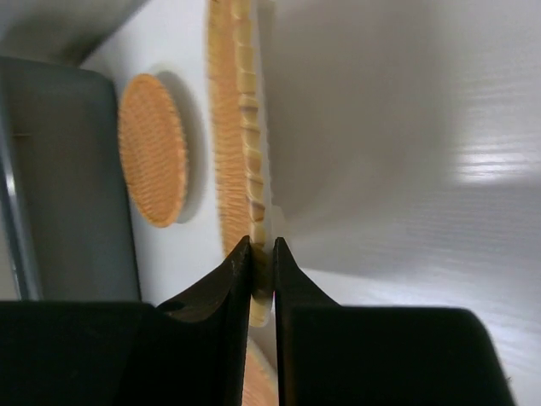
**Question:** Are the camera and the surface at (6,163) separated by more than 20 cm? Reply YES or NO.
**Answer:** YES

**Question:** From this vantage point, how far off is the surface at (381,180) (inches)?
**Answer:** Approximately 7.9 in.

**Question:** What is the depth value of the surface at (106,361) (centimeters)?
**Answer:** 3.1 cm, roughly.

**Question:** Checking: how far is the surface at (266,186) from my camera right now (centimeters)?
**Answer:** 12.7 cm or so.

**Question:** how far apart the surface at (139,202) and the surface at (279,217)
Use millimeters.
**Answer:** I'd say 249 mm.

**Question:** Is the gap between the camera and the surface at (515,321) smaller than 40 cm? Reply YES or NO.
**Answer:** YES

